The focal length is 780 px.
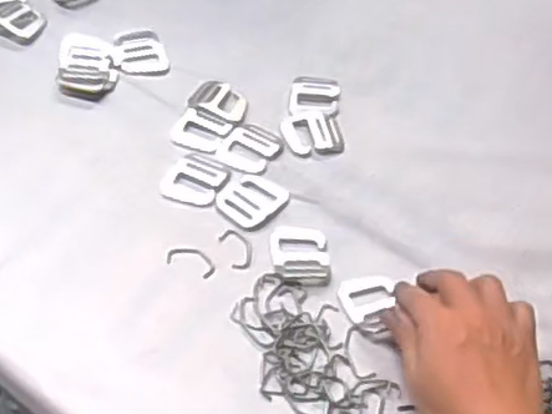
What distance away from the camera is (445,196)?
1.979 feet

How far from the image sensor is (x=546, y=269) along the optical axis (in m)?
0.572

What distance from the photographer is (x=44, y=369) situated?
50.0 cm

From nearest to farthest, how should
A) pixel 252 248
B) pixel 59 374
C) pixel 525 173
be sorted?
1. pixel 59 374
2. pixel 252 248
3. pixel 525 173

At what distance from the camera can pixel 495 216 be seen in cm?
59.4

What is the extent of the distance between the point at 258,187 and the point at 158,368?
15.9 centimetres

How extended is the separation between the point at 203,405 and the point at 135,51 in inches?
12.76

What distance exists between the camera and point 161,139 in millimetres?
615

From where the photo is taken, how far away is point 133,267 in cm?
54.8

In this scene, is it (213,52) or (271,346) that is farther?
(213,52)

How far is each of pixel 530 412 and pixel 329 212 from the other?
0.206 meters

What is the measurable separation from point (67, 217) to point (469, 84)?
1.175 ft

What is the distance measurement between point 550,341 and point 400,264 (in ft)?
0.365

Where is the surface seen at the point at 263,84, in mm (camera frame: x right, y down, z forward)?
(-11, -104, 659)

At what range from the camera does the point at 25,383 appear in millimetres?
493

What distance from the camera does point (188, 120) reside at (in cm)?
62.7

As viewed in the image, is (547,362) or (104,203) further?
(104,203)

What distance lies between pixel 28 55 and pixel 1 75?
31 millimetres

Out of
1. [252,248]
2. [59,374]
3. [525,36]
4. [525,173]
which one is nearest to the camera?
[59,374]

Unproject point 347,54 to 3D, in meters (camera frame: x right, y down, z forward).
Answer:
(0.063, -0.135, 0.690)

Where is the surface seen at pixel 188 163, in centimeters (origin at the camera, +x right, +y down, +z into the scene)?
(-6.7, -3.3, 59.8)

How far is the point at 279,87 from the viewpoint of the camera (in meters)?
0.656

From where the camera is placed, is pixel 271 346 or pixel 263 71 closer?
pixel 271 346
